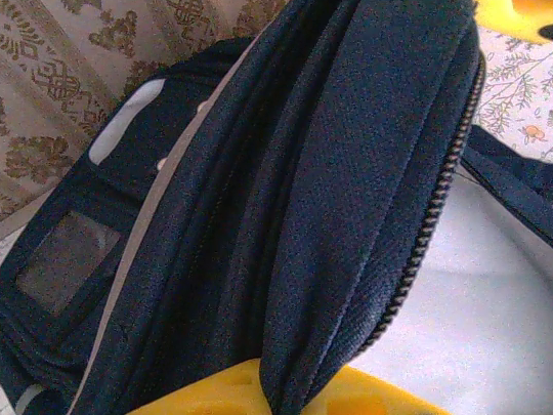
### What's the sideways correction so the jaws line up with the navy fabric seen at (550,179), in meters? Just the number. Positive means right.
0.233

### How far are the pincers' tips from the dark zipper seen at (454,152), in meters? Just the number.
0.062

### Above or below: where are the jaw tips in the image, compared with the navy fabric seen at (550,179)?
Below

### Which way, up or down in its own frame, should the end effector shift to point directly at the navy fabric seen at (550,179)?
down

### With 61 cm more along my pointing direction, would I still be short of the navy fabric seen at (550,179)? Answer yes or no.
No

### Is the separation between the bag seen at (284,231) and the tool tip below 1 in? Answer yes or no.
No

